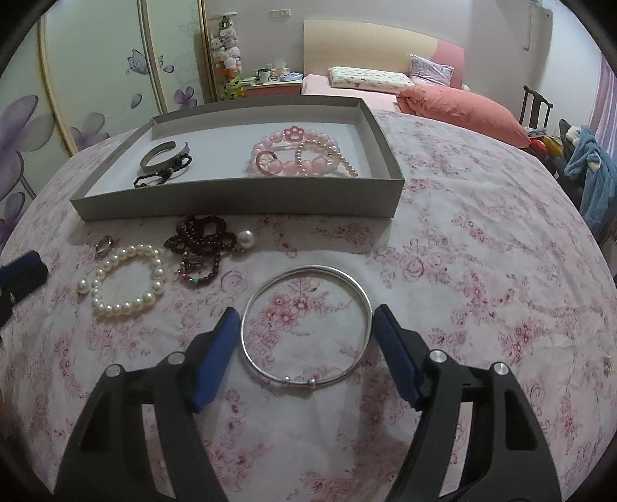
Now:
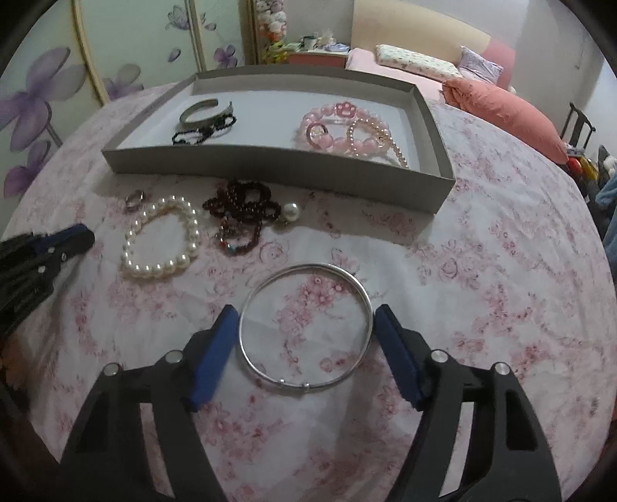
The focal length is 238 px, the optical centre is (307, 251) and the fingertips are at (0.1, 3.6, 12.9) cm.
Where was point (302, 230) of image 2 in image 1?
[260, 255]
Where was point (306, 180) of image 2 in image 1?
[260, 206]
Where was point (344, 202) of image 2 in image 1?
[298, 222]
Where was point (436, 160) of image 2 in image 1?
[386, 165]
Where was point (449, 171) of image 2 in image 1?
[398, 172]
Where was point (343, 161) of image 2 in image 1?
[293, 183]
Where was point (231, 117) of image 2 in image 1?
[187, 157]
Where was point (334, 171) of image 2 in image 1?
[286, 194]
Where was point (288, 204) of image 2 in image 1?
[242, 232]
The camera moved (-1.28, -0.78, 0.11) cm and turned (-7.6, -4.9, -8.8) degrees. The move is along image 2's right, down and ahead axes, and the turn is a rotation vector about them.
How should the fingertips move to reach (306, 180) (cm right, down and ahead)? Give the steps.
In image 1: (260, 206)
Lens distortion: too large to triangulate
Depth ≈ 15.6 cm
Right of the camera ≈ -0.1 cm
Down from the camera ≈ -4.9 cm
Offset = (right, down, depth) − fingertips = (-0.1, -4.9, 15.6) − (0.1, 3.6, 12.9) = (-0.2, -8.5, 2.7) cm
If I closed now, would that point be between the fingertips? no
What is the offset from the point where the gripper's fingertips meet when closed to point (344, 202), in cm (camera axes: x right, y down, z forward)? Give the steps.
In image 1: (298, 222)
Lens distortion: small
Without the rotation = (298, 222) rotated by (7.6, 4.9, 8.8) degrees = (325, 190)
Disparity in x = 325 − 344 = -19 px
Pixels from centre = 325 − 307 = 18 px
Depth = (focal length × move right − pixels from centre × move ahead) ÷ disparity = (238 × (-1.28) − 18 × 0.11) ÷ (-19) = (-304.64 − 1.98) ÷ (-19) = -306.62 ÷ (-19) = 16.1 cm
Right of the camera = (x − centre x) × depth ÷ focal length = (344 − 307) × 16.1 ÷ 238 = 2.5 cm
Down from the camera = (y − centre y) × depth ÷ focal length = (202 − 251) × 16.1 ÷ 238 = -3.3 cm
Offset = (right, down, depth) − fingertips = (2.5, -3.3, 16.1) − (0.1, 3.6, 12.9) = (2.4, -6.9, 3.2) cm
If I closed now, would that point be between the fingertips? no
